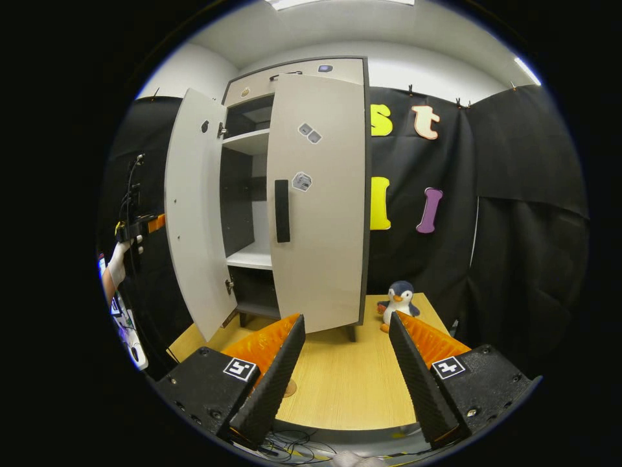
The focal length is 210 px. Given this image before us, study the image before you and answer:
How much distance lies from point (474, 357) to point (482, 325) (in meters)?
1.430

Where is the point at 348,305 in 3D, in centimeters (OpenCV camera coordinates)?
(10.4, 23.6, 54.6)

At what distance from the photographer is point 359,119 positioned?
42.1 centimetres

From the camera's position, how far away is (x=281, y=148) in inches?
16.95

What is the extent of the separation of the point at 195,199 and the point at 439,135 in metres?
1.261

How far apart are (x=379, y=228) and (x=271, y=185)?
26.92 inches

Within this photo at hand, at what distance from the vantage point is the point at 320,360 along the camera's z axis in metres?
0.548

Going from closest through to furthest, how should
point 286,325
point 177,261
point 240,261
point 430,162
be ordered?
point 286,325 < point 177,261 < point 240,261 < point 430,162

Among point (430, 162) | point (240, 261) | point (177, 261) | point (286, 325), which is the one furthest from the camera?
point (430, 162)

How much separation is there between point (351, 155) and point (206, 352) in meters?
0.484

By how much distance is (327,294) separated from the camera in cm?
53.5

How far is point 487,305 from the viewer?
2.775ft

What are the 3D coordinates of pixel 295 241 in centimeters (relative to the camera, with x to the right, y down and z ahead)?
(-3.7, 2.2, 49.2)

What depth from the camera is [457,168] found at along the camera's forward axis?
36.86 inches

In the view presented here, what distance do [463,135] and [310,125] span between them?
1148 mm

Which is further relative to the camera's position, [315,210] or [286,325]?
[315,210]

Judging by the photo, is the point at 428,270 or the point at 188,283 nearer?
the point at 188,283

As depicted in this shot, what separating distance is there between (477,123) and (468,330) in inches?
65.06

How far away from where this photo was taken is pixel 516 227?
0.680 meters

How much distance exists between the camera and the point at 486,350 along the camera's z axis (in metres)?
0.053

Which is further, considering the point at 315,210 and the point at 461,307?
the point at 461,307

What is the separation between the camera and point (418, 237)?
1016 mm

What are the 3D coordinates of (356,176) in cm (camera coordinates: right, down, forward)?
(10.5, -15.6, 45.9)
